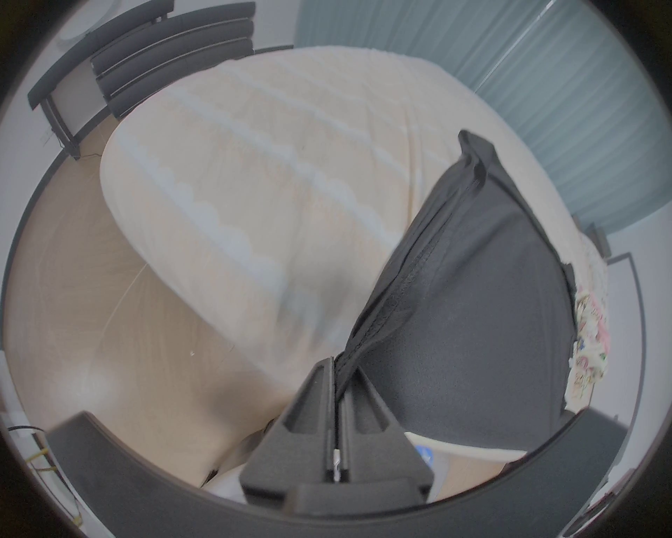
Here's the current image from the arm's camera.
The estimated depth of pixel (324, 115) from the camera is 15 centimetres.
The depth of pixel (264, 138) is 13 centimetres.
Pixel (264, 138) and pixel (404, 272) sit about 15 centimetres from each other.
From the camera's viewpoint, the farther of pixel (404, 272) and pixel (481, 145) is pixel (481, 145).
